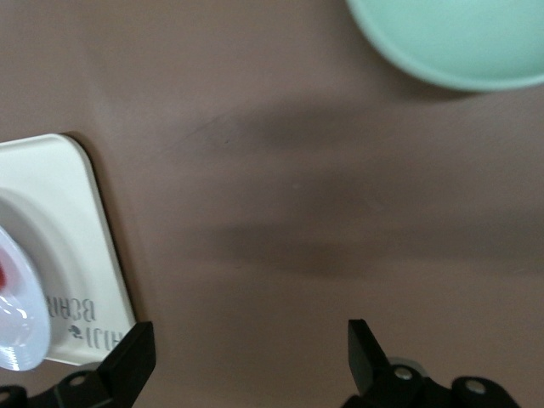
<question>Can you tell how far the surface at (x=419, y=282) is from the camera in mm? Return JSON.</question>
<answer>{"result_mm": 228}</answer>
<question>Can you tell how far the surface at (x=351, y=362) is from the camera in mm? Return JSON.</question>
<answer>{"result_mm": 144}</answer>
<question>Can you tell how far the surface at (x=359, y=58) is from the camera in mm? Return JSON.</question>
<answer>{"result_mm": 202}</answer>
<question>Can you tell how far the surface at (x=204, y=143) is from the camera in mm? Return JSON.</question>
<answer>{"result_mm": 259}</answer>
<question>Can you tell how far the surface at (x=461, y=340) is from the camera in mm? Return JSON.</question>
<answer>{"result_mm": 229}</answer>
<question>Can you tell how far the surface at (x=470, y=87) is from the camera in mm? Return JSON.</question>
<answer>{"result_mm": 143}</answer>
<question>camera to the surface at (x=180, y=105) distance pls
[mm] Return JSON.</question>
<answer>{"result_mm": 257}</answer>
